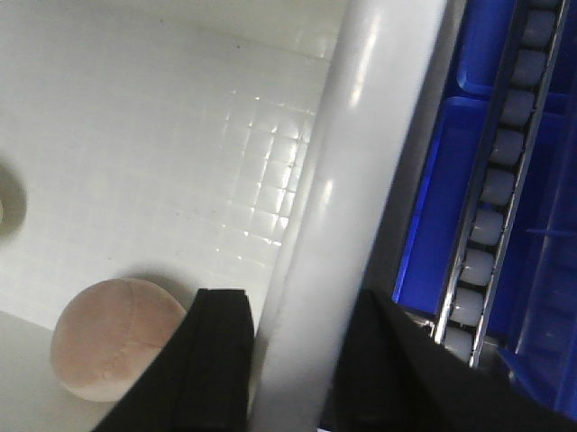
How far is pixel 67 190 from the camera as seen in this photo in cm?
34.8

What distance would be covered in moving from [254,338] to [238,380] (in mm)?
17

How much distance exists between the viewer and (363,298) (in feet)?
0.35

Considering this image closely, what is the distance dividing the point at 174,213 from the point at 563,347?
0.27 meters

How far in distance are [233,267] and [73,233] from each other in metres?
0.13

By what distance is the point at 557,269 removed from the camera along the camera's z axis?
0.31 metres

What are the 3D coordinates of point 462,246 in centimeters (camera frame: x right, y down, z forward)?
(14.5, 3.7, 37.4)

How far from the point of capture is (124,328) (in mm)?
265

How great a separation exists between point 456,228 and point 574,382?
18.0cm

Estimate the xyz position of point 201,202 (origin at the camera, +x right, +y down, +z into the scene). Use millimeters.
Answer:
(-64, 0, 326)

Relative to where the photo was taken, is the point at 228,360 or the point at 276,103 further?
the point at 276,103

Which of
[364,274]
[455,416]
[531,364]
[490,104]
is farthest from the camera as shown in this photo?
[490,104]

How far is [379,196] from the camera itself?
8.3cm

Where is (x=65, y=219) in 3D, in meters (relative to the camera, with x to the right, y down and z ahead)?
(-0.174, 0.013, 0.349)

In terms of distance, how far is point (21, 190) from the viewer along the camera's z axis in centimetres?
35.5

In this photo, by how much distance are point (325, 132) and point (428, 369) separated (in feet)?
0.15

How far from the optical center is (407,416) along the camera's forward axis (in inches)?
3.04

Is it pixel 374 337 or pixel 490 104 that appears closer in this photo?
pixel 374 337

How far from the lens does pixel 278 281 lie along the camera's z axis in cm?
8.7

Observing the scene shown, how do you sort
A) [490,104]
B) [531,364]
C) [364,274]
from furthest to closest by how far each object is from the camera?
[490,104] → [531,364] → [364,274]

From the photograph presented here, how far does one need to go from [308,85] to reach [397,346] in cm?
24.1

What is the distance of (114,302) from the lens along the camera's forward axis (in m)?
0.28

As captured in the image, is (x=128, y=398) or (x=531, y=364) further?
(x=531, y=364)
